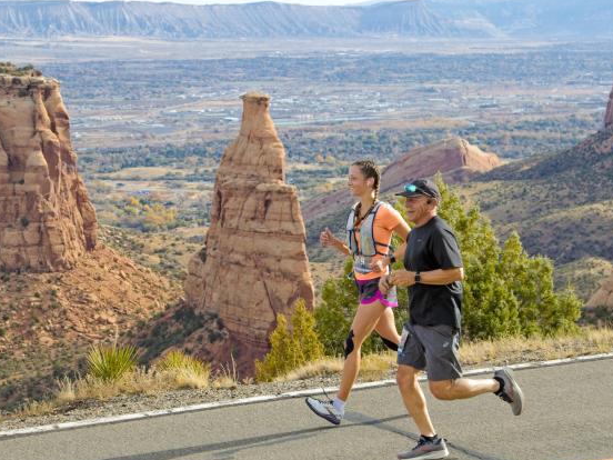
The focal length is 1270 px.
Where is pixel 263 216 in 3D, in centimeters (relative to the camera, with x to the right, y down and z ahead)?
(-154, -50, 4576)

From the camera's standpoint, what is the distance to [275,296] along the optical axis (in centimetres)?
4485

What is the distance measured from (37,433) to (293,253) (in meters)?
33.3

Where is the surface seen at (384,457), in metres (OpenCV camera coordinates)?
(0.65, 1.89, 10.51)

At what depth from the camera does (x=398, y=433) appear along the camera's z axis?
36.9 feet

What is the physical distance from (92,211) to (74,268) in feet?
12.7

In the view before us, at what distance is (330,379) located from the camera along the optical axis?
13.7 meters

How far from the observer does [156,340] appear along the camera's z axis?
4625 cm

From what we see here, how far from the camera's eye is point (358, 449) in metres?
10.8

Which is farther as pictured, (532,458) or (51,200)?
(51,200)

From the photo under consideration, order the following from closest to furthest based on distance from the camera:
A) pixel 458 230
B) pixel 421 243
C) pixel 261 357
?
pixel 421 243 → pixel 458 230 → pixel 261 357

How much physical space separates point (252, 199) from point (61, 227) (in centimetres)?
1195

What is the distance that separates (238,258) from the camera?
46.4 m

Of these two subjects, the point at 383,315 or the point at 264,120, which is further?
the point at 264,120

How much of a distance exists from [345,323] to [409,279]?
2187cm

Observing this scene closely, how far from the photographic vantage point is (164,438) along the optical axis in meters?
11.3

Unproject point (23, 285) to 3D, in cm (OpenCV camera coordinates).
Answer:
(-1151, 224, 5204)

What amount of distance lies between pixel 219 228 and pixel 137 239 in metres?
26.2

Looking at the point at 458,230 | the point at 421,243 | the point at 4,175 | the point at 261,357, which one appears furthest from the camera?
the point at 4,175

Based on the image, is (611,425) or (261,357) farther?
(261,357)

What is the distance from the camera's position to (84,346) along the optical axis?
47.6 m

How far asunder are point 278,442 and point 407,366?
4.61 feet

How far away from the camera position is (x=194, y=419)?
470 inches
